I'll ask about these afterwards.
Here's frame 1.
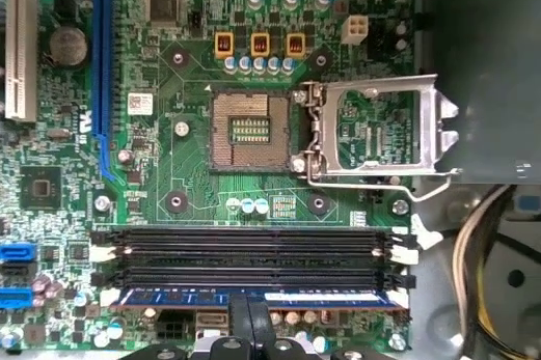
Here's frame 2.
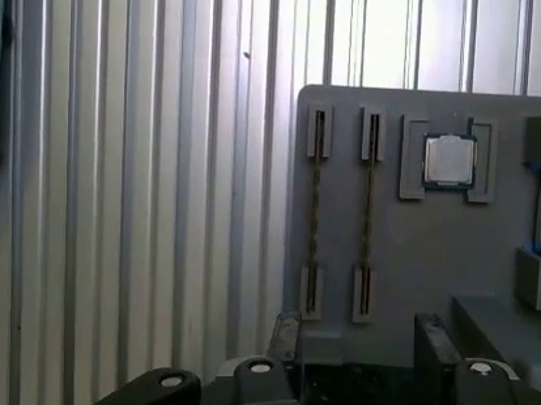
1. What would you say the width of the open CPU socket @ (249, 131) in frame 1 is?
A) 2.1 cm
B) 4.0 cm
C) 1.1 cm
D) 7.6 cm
B
